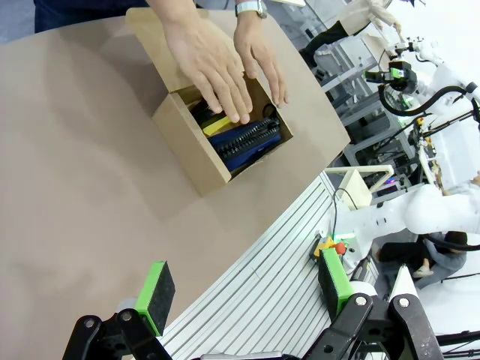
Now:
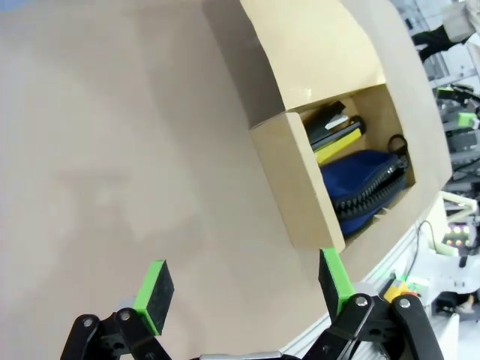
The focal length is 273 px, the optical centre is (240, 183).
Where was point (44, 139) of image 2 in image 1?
[16, 133]
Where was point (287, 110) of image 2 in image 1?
[170, 92]
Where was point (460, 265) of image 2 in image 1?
[378, 210]
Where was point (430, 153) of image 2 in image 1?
[319, 124]
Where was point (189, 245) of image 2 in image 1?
[119, 195]
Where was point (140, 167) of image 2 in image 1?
[80, 146]
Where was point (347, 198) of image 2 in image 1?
[225, 143]
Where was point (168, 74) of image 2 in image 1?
[93, 87]
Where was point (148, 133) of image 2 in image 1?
[83, 124]
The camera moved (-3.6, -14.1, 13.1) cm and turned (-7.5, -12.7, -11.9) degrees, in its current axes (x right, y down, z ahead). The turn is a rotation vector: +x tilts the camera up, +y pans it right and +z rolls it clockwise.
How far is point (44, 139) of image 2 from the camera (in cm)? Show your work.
Match in image 1: (16, 133)
Lens distortion: too large to triangulate
Estimated depth ≈ 24.3 cm
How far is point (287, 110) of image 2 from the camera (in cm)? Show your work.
Match in image 1: (170, 92)
Lens distortion: too large to triangulate
Estimated depth ≈ 29.1 cm
